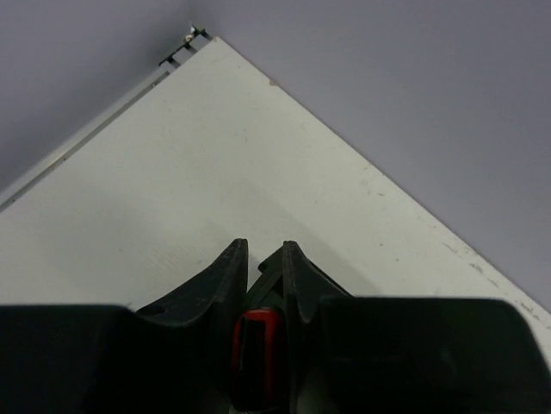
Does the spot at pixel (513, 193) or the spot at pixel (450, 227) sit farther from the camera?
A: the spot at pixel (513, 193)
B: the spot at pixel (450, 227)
B
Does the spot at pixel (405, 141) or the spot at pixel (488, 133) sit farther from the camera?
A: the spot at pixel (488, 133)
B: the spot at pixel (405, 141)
B
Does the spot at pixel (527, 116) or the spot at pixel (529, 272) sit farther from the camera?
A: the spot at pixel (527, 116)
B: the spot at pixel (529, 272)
B
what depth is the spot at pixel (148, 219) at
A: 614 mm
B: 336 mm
B
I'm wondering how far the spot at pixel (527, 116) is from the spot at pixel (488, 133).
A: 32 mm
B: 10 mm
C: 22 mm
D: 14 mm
A
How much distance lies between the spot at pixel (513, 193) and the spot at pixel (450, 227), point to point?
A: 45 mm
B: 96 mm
B
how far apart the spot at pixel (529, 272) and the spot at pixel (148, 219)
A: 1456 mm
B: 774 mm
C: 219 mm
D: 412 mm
D
